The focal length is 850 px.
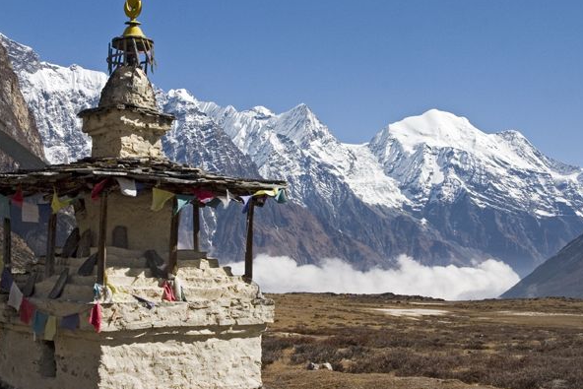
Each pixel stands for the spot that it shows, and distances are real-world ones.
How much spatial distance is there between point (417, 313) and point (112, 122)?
199 feet

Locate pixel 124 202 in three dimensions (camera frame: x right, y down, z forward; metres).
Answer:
(-3.82, 0.18, 19.58)

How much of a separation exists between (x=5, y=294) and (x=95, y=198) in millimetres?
4060

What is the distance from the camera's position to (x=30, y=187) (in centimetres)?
1992

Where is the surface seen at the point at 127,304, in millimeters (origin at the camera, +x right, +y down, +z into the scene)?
(-3408, 2293, 17804)

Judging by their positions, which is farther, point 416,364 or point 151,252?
point 416,364

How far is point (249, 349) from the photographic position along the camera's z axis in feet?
65.5

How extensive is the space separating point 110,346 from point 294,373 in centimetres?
1094

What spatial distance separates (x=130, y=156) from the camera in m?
20.9

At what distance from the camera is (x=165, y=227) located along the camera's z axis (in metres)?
20.2

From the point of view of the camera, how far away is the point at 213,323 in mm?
19068

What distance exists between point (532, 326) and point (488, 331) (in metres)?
10.3

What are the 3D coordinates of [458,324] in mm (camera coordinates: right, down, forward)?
(11674, 9091, 59551)

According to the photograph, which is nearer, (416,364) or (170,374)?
(170,374)

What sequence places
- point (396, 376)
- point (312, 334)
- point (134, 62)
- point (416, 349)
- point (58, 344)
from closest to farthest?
1. point (58, 344)
2. point (134, 62)
3. point (396, 376)
4. point (416, 349)
5. point (312, 334)

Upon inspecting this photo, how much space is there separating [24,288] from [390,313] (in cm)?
5725

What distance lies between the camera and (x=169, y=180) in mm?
18383

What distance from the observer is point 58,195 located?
63.1 feet

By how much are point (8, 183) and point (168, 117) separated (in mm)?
4262

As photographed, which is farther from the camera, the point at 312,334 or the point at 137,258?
the point at 312,334

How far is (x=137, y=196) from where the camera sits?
19.5 meters

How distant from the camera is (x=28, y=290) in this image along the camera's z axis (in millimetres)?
19781

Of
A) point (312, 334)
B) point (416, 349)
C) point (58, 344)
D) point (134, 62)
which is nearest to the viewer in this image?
point (58, 344)
